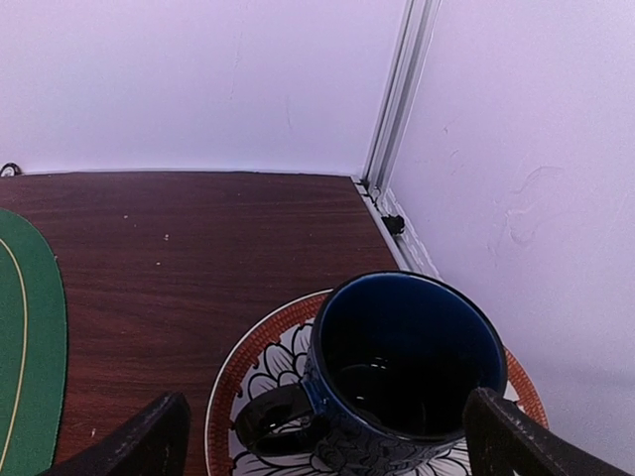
**Question:** Quick sanity check: the surface at (x=550, y=393) more than 10 centimeters out from the camera? Yes or no?
**Answer:** yes

**Question:** Quick sanity check: the surface at (x=302, y=253) more than 60 centimeters out from the camera? Yes or no?
**Answer:** no

**Question:** Quick sanity check: the surface at (x=47, y=255) more than 15 centimeters out from the camera? Yes or no?
**Answer:** yes

**Question:** Quick sanity check: the surface at (x=235, y=448) more than 30 centimeters out from the camera? Yes or no?
**Answer:** no

**Question:** Quick sanity check: the surface at (x=252, y=270) more than 50 centimeters out from the camera? Yes or no?
**Answer:** no

